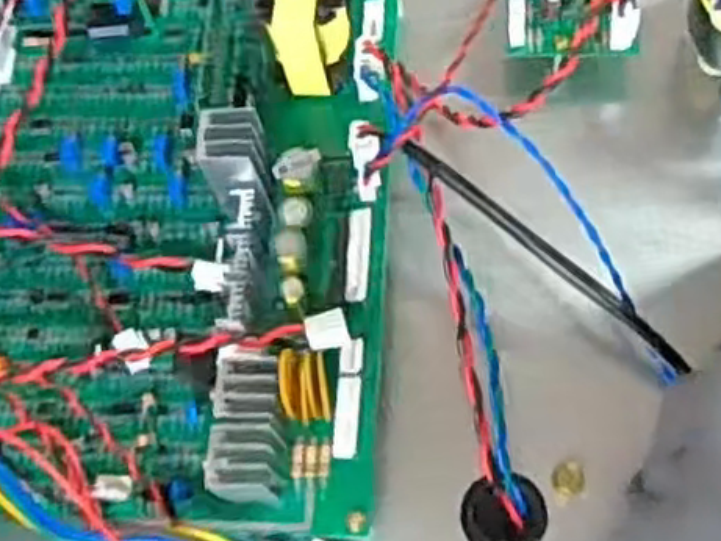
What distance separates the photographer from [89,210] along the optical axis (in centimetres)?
41.9

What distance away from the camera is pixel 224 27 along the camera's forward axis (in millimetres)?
442

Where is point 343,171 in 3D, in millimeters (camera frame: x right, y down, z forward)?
(-7, -39, 412)

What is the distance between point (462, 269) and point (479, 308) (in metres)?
0.02

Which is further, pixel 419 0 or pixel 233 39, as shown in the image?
pixel 419 0

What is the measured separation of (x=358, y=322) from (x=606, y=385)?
0.10 m

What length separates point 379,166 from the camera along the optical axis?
1.312 ft

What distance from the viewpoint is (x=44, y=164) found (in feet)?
1.42

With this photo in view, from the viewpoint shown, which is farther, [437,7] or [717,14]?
[437,7]

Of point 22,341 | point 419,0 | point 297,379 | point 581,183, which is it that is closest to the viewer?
point 297,379

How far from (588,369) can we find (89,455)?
0.18 metres

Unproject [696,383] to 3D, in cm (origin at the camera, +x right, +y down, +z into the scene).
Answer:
(9.3, 3.1, 29.0)

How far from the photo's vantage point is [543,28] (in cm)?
42.3

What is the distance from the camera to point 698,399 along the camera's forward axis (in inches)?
11.34

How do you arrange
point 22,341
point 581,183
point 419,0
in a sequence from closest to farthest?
point 22,341 < point 581,183 < point 419,0

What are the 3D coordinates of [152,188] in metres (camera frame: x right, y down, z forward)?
(-0.083, -0.033, 0.421)

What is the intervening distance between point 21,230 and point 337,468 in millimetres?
150

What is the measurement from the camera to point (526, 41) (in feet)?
1.39

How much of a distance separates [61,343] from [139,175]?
2.85 inches

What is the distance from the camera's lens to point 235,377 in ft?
1.19

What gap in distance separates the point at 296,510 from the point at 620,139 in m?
0.21

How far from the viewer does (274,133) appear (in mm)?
432

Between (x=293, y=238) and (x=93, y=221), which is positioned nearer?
(x=293, y=238)
